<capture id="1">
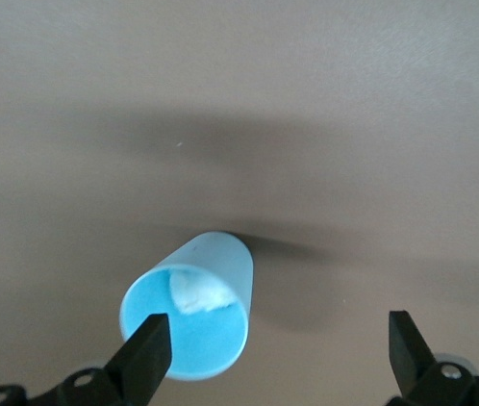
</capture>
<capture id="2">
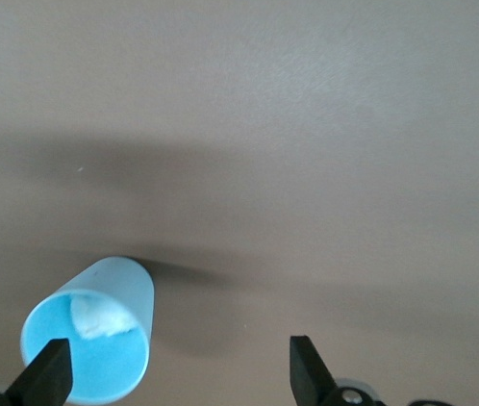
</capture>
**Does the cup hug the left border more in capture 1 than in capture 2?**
no

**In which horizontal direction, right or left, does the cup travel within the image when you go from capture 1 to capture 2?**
left

